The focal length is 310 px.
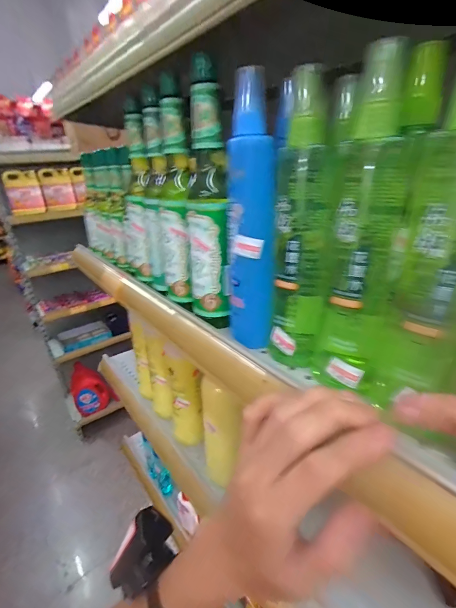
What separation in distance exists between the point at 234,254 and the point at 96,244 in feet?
1.314

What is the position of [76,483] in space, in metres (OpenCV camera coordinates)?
(-0.887, 1.048, 1.835)

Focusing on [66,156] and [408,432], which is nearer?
[408,432]

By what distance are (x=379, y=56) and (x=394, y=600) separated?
46.7cm

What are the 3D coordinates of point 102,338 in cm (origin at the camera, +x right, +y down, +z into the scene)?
(-79.8, 22.2, 200.4)

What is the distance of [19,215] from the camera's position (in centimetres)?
138.7

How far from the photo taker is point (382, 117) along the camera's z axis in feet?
0.581

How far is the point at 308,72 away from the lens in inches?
7.92

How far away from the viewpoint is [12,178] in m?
1.451

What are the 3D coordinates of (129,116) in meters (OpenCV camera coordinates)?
(-0.119, -0.226, 0.379)

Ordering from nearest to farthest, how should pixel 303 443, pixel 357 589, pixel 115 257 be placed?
pixel 303 443, pixel 357 589, pixel 115 257

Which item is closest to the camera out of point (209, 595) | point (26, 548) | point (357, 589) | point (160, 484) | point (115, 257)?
point (209, 595)

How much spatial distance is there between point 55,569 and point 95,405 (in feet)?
2.550

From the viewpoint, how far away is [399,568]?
0.331m

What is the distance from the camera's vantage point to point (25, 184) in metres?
1.586

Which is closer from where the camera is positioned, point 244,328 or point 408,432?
point 408,432

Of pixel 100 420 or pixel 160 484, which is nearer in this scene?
pixel 160 484

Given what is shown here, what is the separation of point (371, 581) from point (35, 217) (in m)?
1.651

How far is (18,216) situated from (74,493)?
1529 millimetres

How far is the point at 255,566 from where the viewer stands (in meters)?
0.192

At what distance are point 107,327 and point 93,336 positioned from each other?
0.342 ft

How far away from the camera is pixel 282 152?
227mm

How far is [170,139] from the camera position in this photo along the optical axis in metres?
0.324
